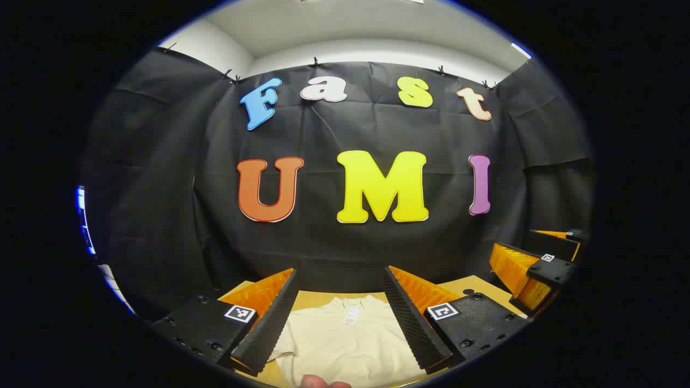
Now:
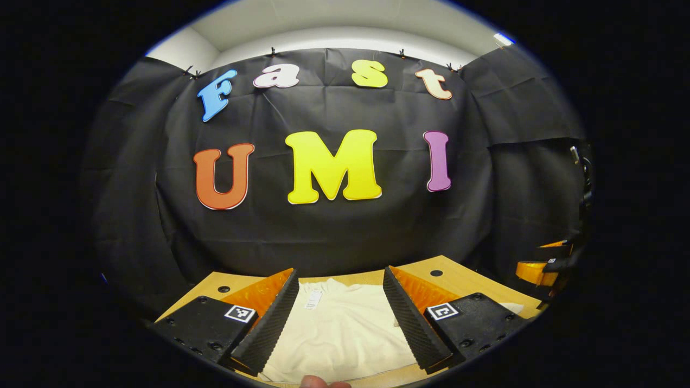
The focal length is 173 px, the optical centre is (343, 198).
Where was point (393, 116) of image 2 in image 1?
[439, 138]
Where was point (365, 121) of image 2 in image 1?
[414, 142]
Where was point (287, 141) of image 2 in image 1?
[339, 159]
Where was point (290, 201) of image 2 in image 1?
[339, 219]
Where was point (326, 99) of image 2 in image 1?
[376, 117]
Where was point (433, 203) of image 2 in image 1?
[472, 225]
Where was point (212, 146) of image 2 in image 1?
[258, 157]
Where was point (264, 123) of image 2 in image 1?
[314, 137]
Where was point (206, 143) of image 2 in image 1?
[251, 152]
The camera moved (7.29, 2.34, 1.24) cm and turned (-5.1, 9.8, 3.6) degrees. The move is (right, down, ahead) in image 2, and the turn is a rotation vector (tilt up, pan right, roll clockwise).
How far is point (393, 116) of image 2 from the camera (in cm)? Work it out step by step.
In image 1: (439, 138)
Lens distortion: too large to triangulate
Estimated depth ≈ 63.0 cm
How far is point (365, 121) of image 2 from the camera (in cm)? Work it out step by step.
In image 1: (414, 142)
Lens distortion: too large to triangulate
Estimated depth ≈ 61.5 cm
